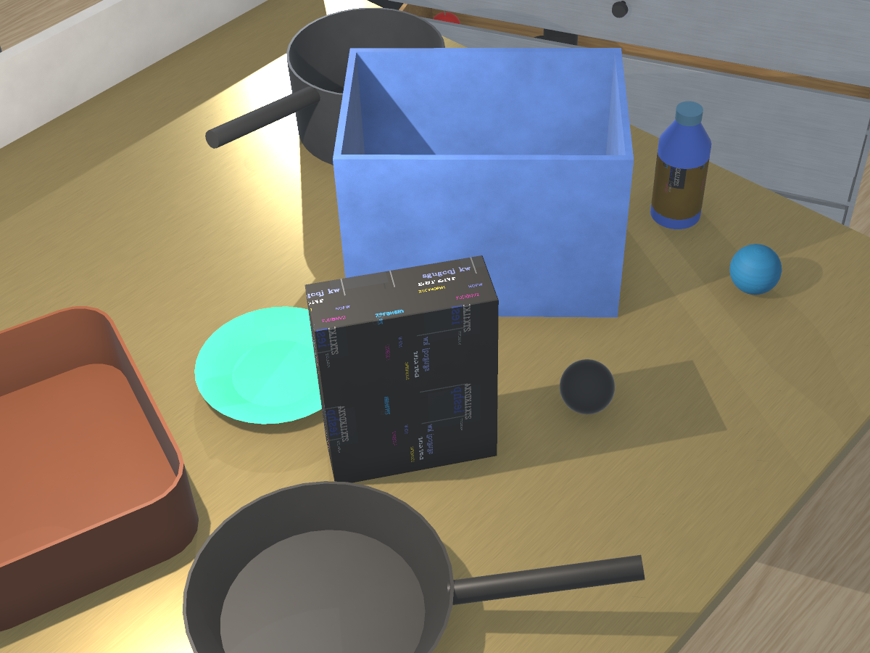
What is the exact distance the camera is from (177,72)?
178.7cm

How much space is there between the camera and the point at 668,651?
1.128 meters

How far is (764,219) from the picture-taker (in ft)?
5.023

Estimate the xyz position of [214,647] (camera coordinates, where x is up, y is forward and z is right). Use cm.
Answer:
(-28.2, 112.2, -19.4)

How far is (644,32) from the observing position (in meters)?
2.193

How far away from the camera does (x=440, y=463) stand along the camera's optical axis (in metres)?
1.275

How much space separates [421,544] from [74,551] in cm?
31.2

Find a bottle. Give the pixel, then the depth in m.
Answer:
[681, 169], 1.459 m

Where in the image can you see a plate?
(261, 367)

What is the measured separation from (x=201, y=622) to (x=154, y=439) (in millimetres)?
248

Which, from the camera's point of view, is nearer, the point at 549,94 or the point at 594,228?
the point at 594,228

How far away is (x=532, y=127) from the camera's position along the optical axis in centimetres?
147.7

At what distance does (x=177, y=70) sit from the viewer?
1.789 meters

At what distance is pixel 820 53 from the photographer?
210.0cm

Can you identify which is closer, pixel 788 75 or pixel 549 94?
pixel 549 94

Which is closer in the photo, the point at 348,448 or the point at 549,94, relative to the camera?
the point at 348,448

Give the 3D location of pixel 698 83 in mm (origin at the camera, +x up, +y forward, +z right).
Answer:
(418, 2194, 453)

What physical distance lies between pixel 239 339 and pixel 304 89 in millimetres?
339

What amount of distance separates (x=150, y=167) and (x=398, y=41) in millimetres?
367
